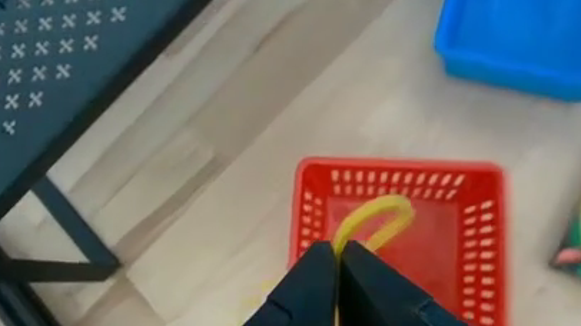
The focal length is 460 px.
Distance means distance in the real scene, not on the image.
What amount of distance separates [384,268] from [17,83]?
0.566 ft

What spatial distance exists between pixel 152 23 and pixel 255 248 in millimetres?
175

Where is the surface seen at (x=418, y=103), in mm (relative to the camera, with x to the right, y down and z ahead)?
(88, -41, 320)

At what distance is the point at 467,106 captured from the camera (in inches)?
12.37

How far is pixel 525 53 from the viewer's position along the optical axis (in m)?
0.313

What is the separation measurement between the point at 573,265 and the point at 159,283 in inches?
10.46

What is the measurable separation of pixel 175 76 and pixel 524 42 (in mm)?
249

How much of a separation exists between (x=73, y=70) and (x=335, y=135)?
0.598ft

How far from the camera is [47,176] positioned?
0.352 m

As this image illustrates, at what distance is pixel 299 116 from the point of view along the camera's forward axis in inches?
13.04

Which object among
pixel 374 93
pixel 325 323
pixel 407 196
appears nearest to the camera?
pixel 325 323

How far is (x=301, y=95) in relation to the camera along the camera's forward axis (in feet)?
1.098

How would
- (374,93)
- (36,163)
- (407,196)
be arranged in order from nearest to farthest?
1. (36,163)
2. (407,196)
3. (374,93)

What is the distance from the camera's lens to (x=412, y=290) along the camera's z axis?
0.078 meters

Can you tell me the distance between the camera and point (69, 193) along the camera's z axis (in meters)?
0.346

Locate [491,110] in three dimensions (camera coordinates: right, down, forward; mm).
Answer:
(134, -35, 311)

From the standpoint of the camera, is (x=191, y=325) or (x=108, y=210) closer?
(x=191, y=325)

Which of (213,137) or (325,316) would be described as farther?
(213,137)

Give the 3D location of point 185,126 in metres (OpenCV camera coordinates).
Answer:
(-0.078, -0.027, 0.343)

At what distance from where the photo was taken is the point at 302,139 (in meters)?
0.327

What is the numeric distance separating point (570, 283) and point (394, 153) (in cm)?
13.4

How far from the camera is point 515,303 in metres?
0.282

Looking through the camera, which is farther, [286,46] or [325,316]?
[286,46]
